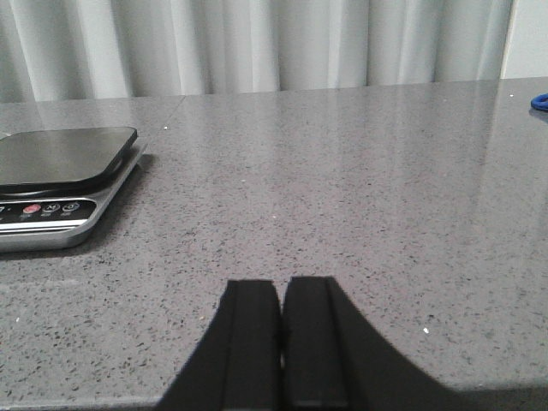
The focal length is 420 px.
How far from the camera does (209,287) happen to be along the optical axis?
0.874ft

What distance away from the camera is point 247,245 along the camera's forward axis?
0.309m

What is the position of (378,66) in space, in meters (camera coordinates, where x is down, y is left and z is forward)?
(-0.236, -0.197, 0.775)

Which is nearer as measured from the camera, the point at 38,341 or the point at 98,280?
the point at 38,341

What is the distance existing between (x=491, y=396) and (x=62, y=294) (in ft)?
0.803

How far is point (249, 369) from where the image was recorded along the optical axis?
0.073m

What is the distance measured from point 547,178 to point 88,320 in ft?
1.308

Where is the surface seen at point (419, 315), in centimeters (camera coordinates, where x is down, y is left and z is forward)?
(6.7, -8.3, 23.7)

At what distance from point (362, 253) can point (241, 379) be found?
23.3 centimetres

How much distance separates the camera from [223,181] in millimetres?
412

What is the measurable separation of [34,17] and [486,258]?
777 mm

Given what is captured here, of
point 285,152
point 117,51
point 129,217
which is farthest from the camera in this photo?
point 117,51

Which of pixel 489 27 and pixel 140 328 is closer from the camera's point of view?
pixel 140 328

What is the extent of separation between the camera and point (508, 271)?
270 mm

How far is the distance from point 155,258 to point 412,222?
0.641ft

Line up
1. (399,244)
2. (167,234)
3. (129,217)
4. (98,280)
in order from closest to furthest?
(98,280)
(399,244)
(167,234)
(129,217)

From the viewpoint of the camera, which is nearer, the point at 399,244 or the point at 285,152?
the point at 399,244

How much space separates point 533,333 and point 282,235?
0.544 ft

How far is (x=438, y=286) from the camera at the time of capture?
0.259 meters

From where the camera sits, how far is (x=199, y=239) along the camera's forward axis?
0.318 m

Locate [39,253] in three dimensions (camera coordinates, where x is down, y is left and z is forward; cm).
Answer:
(4.2, 16.8, 31.0)

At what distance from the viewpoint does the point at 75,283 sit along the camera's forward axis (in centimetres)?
27.5

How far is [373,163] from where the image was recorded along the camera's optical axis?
0.440 meters
